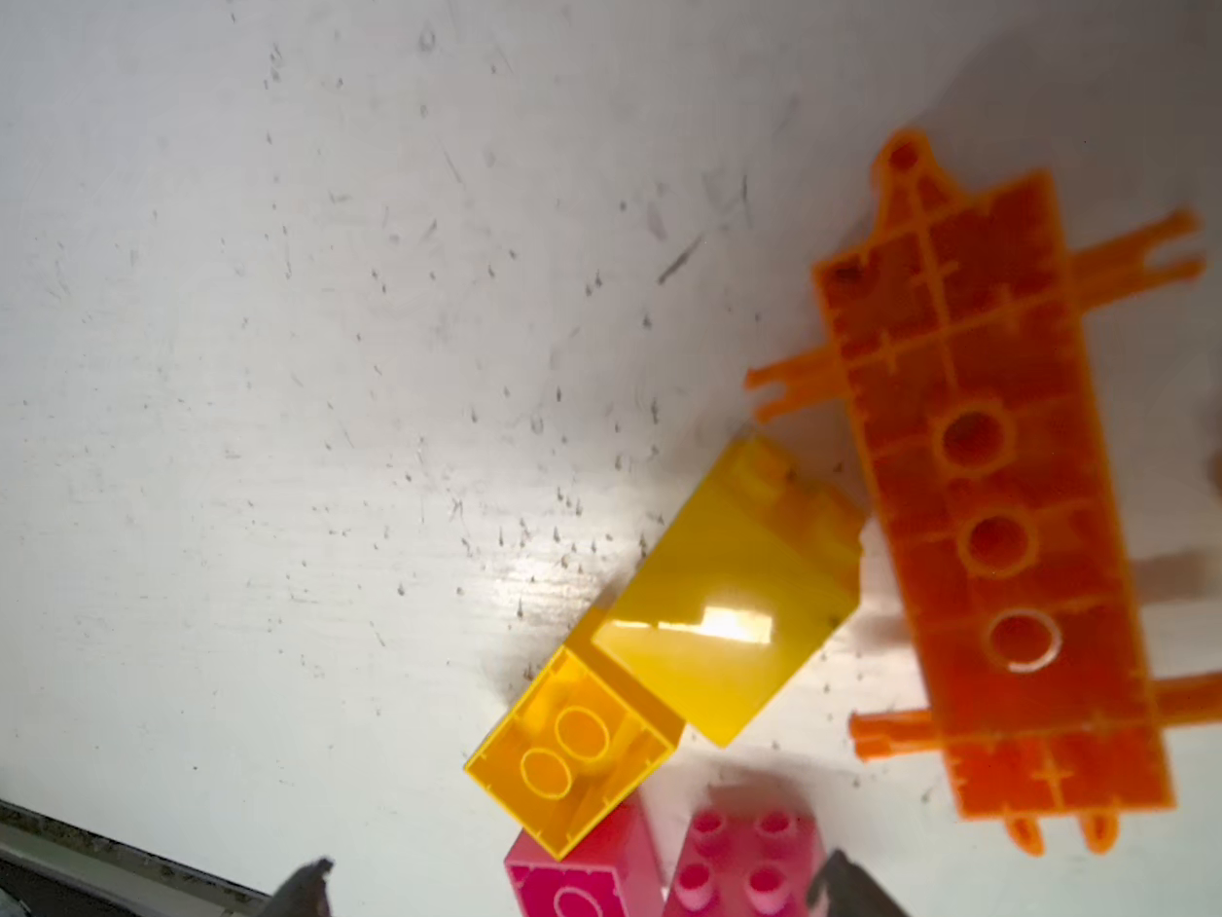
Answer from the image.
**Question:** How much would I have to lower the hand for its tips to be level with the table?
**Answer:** 70 millimeters

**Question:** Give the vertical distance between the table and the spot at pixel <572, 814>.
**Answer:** 23 millimeters

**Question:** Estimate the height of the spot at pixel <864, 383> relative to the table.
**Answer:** 22 millimeters

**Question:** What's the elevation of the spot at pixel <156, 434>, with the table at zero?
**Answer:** 0 millimeters

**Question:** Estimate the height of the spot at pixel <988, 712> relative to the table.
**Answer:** 22 millimeters

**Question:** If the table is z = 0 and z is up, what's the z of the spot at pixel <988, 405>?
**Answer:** 23 millimeters

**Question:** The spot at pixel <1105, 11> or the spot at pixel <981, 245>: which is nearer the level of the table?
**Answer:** the spot at pixel <1105, 11>

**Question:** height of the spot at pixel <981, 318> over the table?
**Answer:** 23 millimeters

